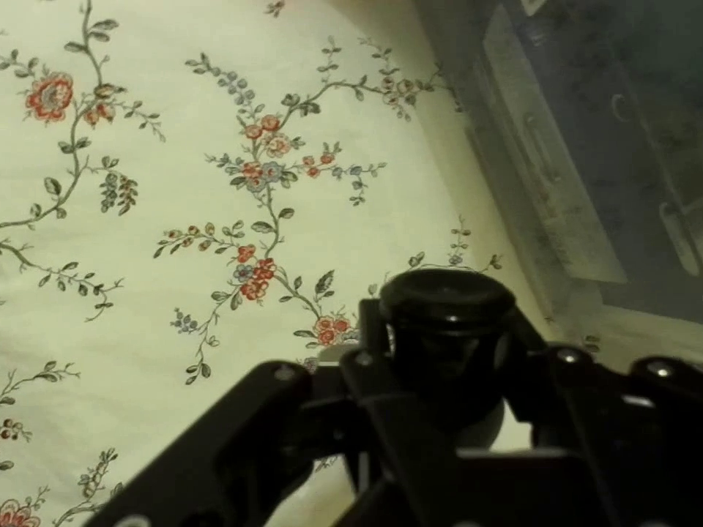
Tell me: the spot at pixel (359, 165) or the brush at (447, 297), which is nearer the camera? The brush at (447, 297) is nearer.
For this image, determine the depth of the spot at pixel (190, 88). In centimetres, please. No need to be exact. The camera is 29 cm from the spot at pixel (190, 88).
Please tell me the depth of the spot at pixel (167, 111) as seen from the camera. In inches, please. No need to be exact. That's 11 in.
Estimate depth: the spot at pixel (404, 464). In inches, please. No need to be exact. 3 in or so.
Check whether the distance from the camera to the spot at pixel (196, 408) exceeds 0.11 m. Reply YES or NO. YES
